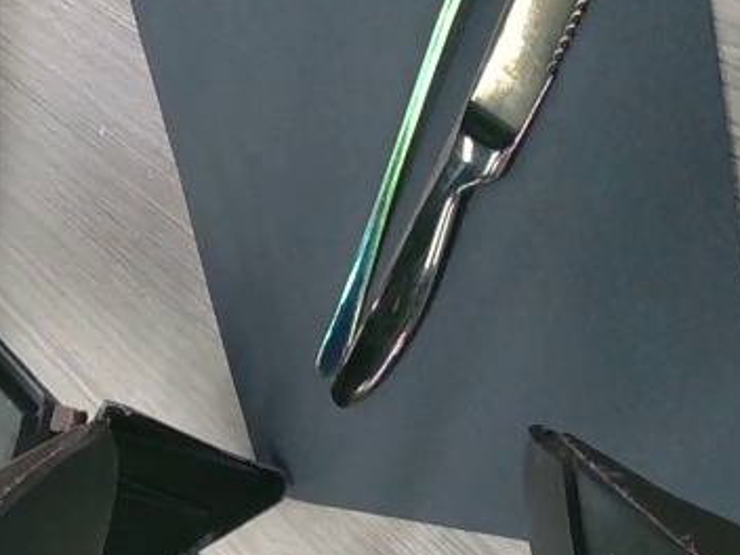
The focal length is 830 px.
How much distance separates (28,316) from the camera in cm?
44.1

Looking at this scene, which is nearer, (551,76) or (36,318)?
(551,76)

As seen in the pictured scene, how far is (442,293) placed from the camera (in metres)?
0.250

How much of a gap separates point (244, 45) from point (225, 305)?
99 mm

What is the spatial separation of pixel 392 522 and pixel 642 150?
160 mm

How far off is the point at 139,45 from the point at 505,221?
0.166 m

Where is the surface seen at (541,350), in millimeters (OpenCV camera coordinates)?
(48, 21, 232)

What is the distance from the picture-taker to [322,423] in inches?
11.87

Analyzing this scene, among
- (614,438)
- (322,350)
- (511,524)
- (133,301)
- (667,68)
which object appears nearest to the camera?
(667,68)

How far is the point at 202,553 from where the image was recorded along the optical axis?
0.387 meters

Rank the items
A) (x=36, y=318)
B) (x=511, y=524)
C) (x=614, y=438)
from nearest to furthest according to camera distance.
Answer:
(x=614, y=438), (x=511, y=524), (x=36, y=318)

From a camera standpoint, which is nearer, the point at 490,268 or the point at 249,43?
the point at 490,268

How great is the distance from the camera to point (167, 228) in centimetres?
33.4

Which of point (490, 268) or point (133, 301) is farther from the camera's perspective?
point (133, 301)

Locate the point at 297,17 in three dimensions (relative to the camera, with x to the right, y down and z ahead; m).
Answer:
(-0.023, -0.079, 0.258)

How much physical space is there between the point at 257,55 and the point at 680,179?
0.143 m

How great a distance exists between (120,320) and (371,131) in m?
0.183

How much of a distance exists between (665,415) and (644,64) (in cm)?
8.7

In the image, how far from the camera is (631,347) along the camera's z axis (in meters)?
0.214

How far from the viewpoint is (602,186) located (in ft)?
0.683

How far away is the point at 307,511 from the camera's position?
1.060 feet

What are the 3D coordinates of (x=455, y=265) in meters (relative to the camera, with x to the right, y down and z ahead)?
(0.025, -0.003, 0.244)

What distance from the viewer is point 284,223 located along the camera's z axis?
0.286 metres
